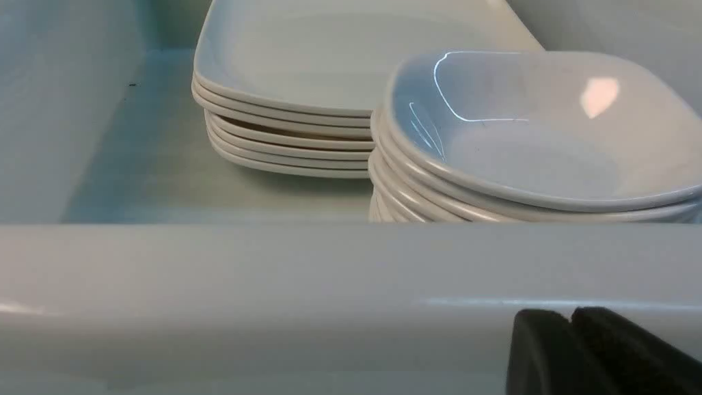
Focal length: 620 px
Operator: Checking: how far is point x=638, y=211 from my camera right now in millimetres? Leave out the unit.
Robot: 204
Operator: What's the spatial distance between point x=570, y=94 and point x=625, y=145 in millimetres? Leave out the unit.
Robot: 42
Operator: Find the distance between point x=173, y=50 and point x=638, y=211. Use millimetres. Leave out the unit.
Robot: 484
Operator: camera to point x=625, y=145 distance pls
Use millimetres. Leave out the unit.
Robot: 260
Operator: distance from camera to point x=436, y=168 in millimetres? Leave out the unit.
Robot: 208
